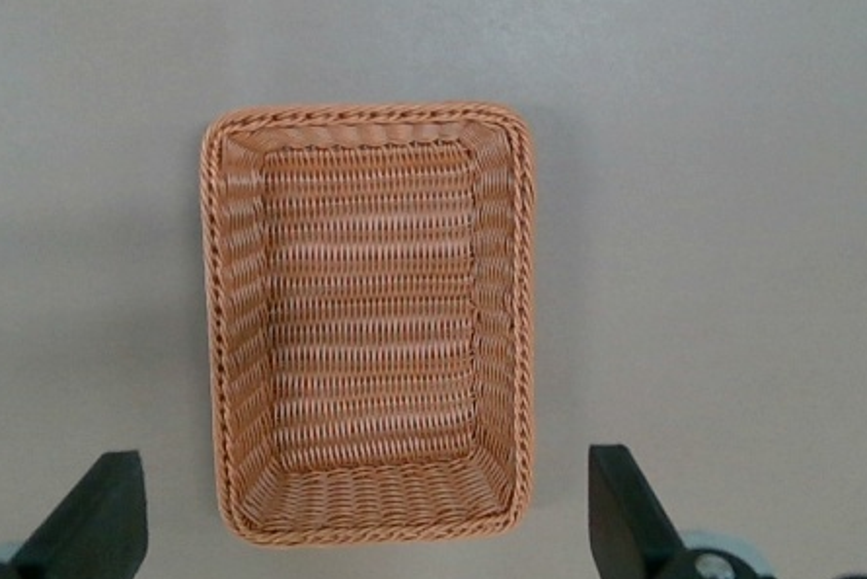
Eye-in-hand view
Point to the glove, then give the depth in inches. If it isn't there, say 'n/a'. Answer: n/a
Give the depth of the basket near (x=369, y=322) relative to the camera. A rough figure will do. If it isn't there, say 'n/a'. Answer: About 25 in.
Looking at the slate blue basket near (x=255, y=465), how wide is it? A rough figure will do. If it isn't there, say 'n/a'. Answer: n/a
